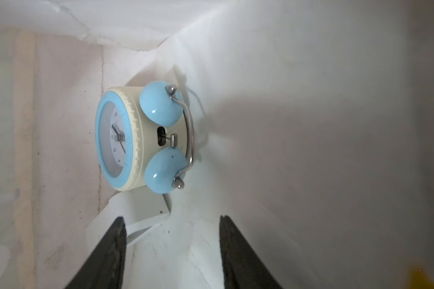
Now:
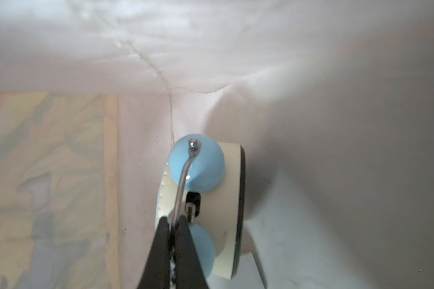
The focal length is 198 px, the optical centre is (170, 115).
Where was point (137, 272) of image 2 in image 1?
[54, 225]
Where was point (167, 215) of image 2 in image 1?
moved
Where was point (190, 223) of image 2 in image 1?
moved
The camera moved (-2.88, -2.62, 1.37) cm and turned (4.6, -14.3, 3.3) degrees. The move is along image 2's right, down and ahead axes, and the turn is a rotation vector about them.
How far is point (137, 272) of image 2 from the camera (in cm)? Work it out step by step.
In image 1: (54, 225)
Lens distortion: small, but non-square pixels can throw off triangulation
Depth by eye ≈ 22.9 cm
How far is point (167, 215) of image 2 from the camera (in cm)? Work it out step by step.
In image 1: it moved, so can't triangulate
Depth by eye ≈ 10.6 cm
